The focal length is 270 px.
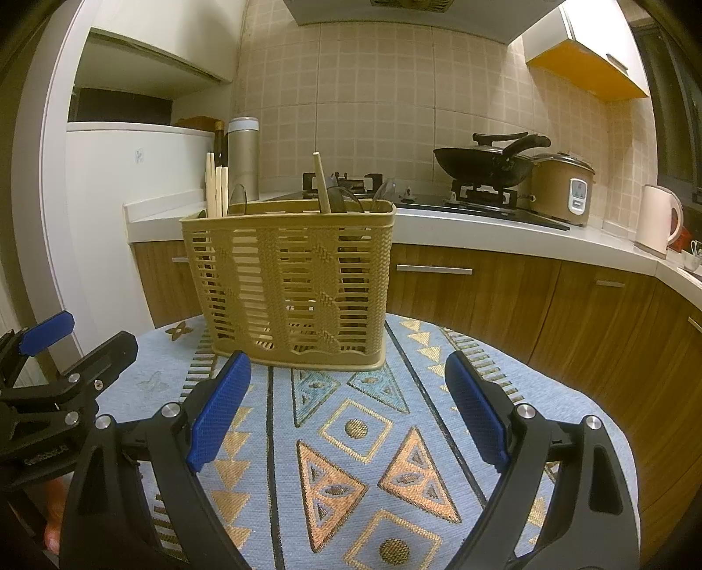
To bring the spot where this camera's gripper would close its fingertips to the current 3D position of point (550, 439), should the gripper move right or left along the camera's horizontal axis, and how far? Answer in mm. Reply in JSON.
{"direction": "right", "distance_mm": 55}

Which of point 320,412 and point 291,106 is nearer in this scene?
point 320,412

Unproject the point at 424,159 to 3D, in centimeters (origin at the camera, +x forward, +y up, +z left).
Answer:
(91.4, 47.5, -28.3)

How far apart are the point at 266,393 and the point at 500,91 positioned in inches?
48.71

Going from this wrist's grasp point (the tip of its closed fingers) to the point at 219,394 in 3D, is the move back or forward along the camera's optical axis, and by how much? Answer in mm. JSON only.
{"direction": "back", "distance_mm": 52}

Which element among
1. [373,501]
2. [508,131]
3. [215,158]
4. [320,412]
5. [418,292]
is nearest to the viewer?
[373,501]

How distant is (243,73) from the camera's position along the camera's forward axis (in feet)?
2.637

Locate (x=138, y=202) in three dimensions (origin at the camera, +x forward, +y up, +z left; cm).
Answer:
(49.8, 20.7, 52.8)

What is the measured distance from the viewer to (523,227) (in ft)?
1.386

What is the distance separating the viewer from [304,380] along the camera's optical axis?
23.5 cm

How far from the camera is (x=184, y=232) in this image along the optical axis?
0.205 meters

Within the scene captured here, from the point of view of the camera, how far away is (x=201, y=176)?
2.551 feet

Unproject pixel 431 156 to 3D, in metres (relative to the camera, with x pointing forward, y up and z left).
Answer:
(0.906, 0.487, -0.309)

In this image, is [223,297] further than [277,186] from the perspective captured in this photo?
No

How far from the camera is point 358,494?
0.136 metres

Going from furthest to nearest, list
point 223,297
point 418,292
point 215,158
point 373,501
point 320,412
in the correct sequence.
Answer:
point 215,158
point 418,292
point 223,297
point 320,412
point 373,501

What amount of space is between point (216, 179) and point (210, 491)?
28.3 cm

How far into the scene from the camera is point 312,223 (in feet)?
0.619

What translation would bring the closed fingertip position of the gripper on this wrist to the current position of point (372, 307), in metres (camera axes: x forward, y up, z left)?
(0.092, 0.018, -0.017)

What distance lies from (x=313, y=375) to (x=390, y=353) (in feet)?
0.273

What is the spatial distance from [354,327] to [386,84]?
993 millimetres

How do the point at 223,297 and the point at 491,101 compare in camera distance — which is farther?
the point at 491,101

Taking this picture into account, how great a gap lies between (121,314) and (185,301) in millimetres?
184

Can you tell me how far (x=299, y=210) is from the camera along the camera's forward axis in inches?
10.17

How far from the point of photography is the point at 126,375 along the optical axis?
208 millimetres

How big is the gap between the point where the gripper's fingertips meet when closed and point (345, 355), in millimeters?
116

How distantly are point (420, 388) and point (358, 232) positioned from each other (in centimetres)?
14.6
